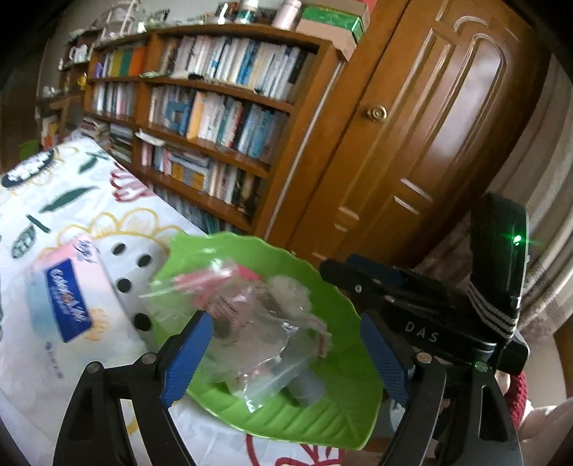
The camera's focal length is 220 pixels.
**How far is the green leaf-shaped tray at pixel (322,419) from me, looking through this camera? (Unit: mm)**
155 millimeters

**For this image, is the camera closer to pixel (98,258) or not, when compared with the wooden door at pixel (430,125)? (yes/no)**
yes

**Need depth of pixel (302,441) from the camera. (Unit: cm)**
12.4 centimeters

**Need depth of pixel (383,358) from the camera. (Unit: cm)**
8.1 centimeters

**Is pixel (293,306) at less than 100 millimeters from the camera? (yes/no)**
no

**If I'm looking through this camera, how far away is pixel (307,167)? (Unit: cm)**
90.9 centimeters

